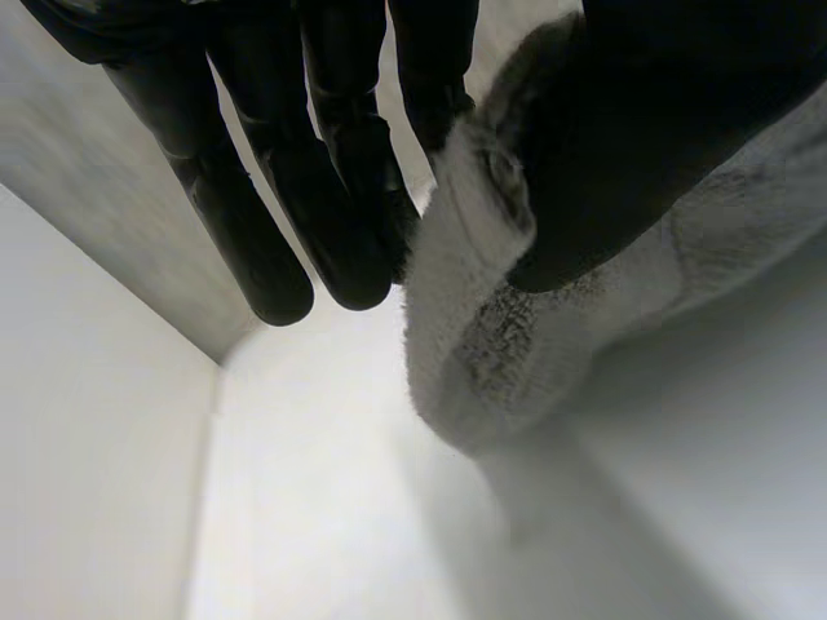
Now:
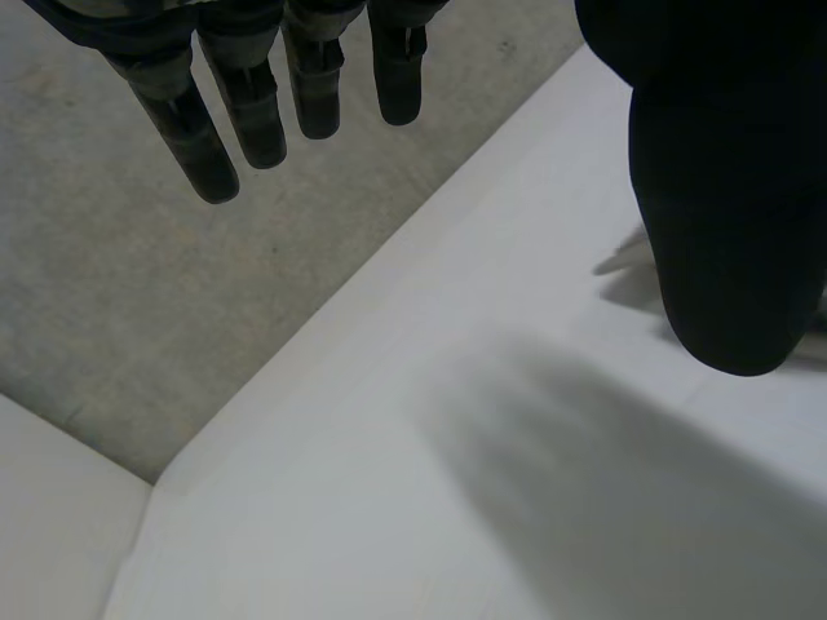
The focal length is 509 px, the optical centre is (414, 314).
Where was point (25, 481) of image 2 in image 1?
[128, 339]
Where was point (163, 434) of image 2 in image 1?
[231, 321]
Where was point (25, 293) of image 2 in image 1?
[127, 173]
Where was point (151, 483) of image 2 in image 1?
[218, 364]
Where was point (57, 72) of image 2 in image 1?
out of view
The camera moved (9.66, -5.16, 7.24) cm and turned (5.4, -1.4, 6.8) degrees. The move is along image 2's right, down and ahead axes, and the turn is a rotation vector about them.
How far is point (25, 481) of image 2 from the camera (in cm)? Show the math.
Same point in image 1: (128, 339)
Lens distortion: small
With the camera's turn undone = (128, 339) rotated by (-5.4, 1.4, -6.8) degrees = (149, 420)
Disparity in x = 149 - 25 = 124 px
Pixels from centre = 149 - 414 = -265 px
Depth = (focal length * move right - pixels from centre * move ahead) / disparity = (509 * 9.66 - (-265) * 7.24) / 124 = (4916.94 - (-1918.6)) / 124 = 6835.54 / 124 = 55.1 cm
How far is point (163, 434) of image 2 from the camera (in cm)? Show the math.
Same point in image 1: (231, 321)
Lens distortion: small
With the camera's turn undone = (231, 321) rotated by (-5.4, 1.4, -6.8) degrees = (249, 390)
Disparity in x = 249 - 163 = 86 px
Pixels from centre = 249 - 414 = -165 px
Depth = (focal length * move right - pixels from centre * move ahead) / disparity = (509 * 9.66 - (-165) * 7.24) / 86 = (4916.94 - (-1194.6)) / 86 = 6111.54 / 86 = 71.1 cm
